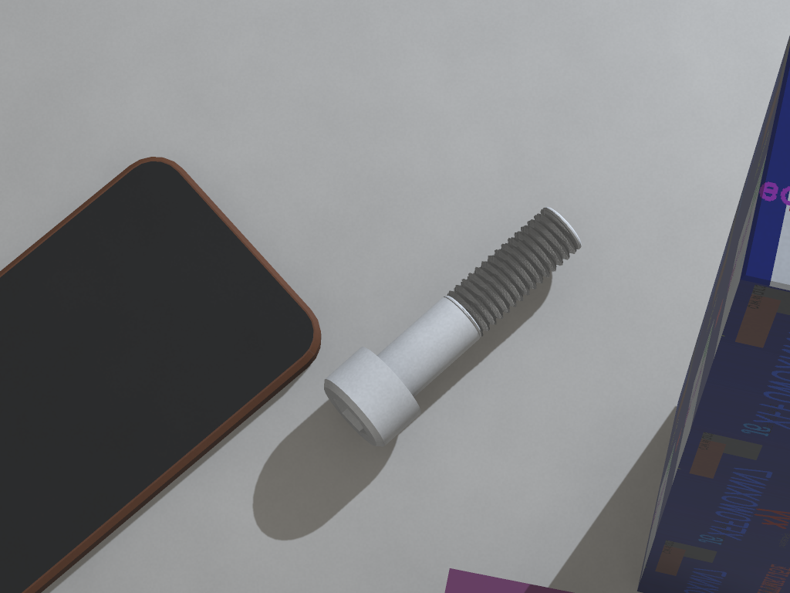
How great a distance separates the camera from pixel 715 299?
2.381 feet

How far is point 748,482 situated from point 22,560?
0.759ft

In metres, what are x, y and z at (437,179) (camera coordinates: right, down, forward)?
(0.012, -0.034, 0.901)

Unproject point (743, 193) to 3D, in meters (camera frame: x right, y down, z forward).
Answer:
(0.077, -0.023, 0.691)

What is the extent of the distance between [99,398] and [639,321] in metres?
0.154

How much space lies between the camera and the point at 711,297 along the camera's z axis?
2.507 ft

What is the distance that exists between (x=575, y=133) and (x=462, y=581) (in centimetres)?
15.5

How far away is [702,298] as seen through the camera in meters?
0.890

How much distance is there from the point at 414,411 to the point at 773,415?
0.695 feet

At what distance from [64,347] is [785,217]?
0.337m

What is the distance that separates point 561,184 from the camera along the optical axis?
900 mm

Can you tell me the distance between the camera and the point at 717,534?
780 millimetres

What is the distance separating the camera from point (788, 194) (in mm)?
588

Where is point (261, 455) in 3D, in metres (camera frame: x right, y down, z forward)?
(-0.037, 0.045, 0.878)

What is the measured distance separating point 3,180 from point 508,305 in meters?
0.151

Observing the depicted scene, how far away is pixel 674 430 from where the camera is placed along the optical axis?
84.3cm

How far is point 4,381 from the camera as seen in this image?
34.50 inches

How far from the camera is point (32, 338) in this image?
880 mm
